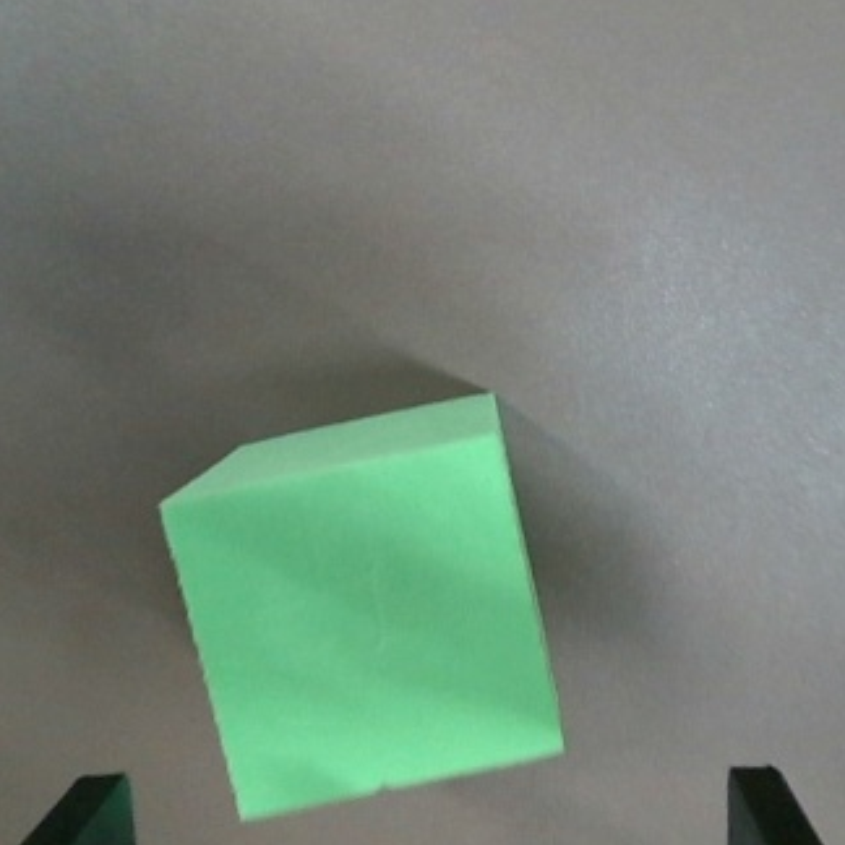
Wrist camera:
Q: What's the approach-axis offset to the bright green block from the fingertips (cm)? Return JSON.
A: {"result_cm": 1.2}
Q: gripper has to go right for the bright green block? Return JSON.
A: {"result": false}
